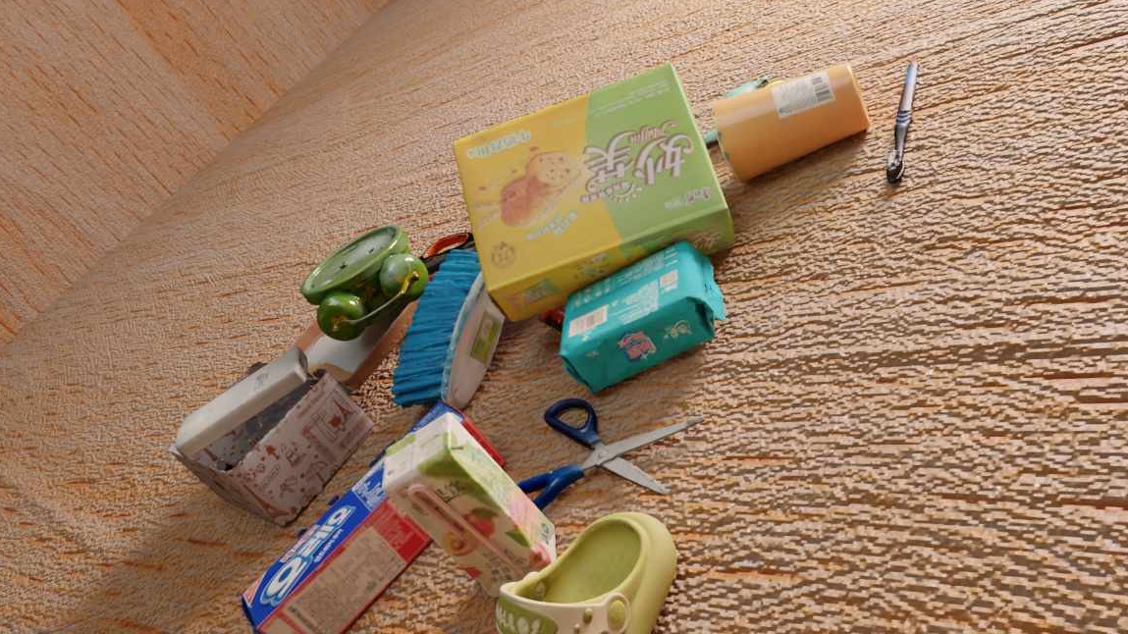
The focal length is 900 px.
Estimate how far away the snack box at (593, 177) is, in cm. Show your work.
Endpoints: (472, 234), (708, 152)
Real span ≈ 21.3 cm
Span in pixels = √((708 - 472)² + (234 - 152)²) = 250 px
Depth = focal length · real span / span in pixels = 900 · 21.3 / 250 = 76.7 cm
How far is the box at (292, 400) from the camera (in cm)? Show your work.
Endpoints: (412, 302), (228, 501)
Real span ≈ 27.2 cm
Span in pixels = √((412 - 228)² + (501 - 302)²) = 271 px
Depth = focal length · real span / span in pixels = 900 · 27.2 / 271 = 90.3 cm
